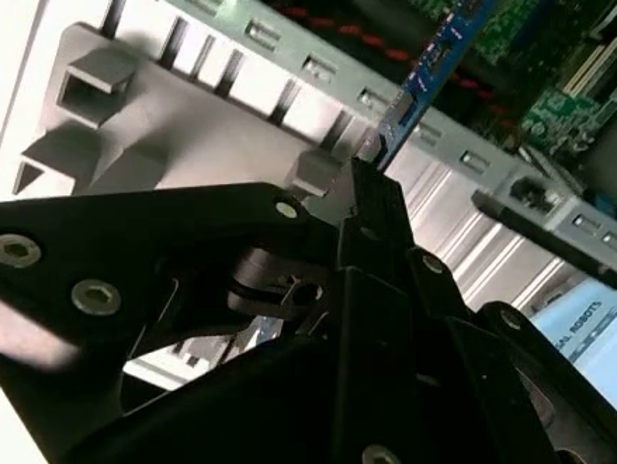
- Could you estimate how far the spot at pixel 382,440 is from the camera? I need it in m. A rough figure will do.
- 0.07 m
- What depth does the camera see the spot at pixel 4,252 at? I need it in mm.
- 76 mm
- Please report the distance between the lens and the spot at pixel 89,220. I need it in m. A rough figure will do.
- 0.09 m
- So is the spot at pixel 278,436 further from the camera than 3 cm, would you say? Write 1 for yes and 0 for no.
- 1
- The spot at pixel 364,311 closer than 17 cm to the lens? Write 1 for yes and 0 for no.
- 1
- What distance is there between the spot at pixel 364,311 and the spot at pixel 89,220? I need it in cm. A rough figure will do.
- 5 cm
